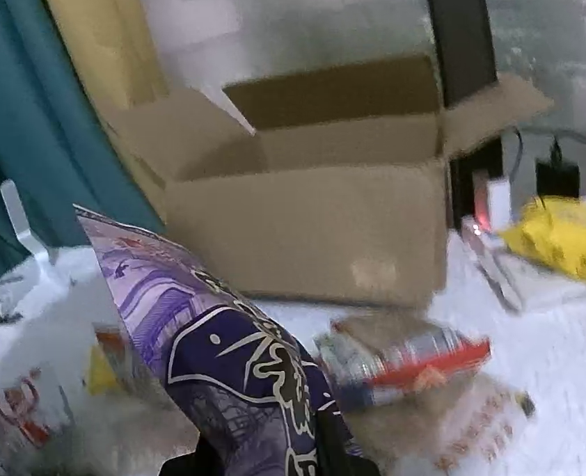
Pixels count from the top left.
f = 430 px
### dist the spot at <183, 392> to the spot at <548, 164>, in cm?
~44.5 cm

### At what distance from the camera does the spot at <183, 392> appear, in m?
~0.091 m

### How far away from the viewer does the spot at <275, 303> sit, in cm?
~42.4 cm

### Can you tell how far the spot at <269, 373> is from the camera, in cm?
~9.2 cm

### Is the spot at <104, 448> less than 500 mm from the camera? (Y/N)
Y

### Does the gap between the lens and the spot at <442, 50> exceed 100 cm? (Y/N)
N

